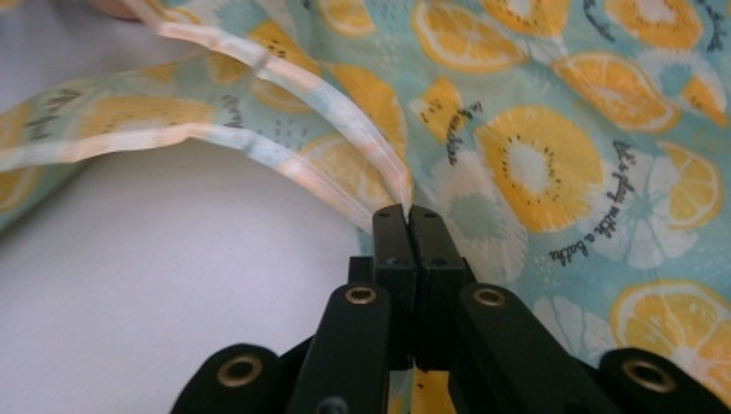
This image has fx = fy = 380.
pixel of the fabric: (533,163)
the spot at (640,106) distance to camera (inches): 5.7
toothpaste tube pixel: Not in frame.
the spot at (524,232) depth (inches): 4.4
